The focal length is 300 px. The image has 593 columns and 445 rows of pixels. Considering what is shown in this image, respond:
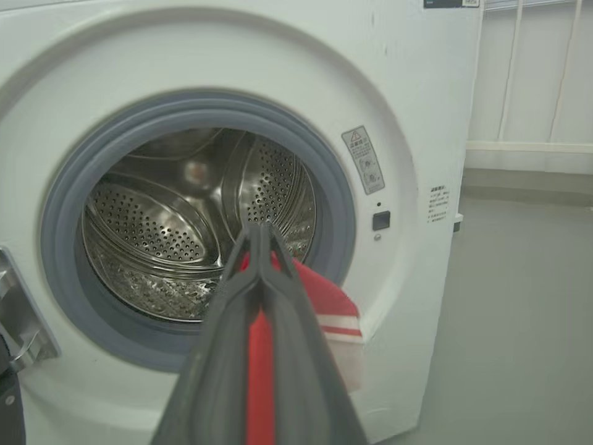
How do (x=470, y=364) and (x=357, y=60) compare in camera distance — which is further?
(x=470, y=364)

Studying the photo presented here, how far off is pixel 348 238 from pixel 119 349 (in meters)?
0.302

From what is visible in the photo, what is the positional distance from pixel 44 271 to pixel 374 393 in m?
0.493

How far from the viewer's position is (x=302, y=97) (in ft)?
0.960

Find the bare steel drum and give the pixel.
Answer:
[164,235]

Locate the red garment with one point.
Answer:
[327,297]

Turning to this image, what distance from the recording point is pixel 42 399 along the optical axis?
0.308m

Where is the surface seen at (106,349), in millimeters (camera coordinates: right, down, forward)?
(-219, 148, 330)

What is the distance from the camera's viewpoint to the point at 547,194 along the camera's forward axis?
1.428 metres

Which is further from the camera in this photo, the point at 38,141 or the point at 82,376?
the point at 82,376

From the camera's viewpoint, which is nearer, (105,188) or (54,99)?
(54,99)

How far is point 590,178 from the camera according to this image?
4.967ft

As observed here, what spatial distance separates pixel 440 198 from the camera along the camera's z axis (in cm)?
37.8

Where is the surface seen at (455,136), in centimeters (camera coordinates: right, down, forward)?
(17.6, -9.6, 34.9)

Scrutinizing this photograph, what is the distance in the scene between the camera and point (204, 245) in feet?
2.444

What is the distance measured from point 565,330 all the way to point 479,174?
1066mm

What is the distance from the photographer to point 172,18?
0.736 feet

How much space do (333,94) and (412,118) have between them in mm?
88

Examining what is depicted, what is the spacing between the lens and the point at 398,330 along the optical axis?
1.489ft
